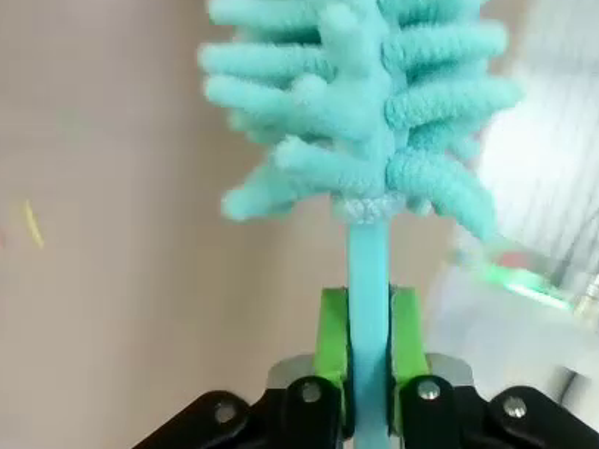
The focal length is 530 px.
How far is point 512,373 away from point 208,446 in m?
0.44

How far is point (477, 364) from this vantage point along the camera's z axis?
51.6 cm

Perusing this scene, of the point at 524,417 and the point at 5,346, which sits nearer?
the point at 524,417

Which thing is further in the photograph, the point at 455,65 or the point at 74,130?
the point at 74,130

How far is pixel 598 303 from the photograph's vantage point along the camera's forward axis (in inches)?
23.99

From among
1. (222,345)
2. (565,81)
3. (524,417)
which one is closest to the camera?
(524,417)

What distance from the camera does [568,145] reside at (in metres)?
0.58

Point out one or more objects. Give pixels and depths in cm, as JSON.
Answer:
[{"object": "duster", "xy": [355, 16], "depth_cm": 10.0}]

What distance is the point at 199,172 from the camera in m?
0.35

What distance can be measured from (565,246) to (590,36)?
27.6 cm

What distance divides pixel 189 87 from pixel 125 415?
237 millimetres

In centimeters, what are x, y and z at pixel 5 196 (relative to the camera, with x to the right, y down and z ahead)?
(-20.0, -1.5, 32.5)

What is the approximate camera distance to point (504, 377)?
1.549ft

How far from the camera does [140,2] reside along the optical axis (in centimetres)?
32.8

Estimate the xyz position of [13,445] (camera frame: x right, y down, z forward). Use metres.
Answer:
(-0.221, 0.170, 0.345)

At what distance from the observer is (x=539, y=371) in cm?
43.2

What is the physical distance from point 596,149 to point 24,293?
63.6cm

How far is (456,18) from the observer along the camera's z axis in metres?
0.11
